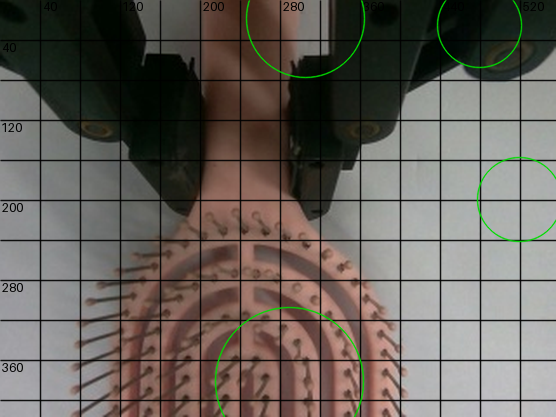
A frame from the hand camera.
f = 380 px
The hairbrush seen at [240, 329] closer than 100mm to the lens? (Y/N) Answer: Y.
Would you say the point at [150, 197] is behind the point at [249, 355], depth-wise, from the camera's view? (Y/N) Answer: Y.
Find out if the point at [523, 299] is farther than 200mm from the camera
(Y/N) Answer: N.
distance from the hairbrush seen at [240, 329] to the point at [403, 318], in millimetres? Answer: 47
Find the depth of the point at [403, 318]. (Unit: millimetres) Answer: 100
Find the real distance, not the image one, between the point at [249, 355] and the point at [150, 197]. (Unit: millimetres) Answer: 56
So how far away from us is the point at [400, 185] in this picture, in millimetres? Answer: 106
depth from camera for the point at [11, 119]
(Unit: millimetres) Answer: 116
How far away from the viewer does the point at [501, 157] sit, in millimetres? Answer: 106
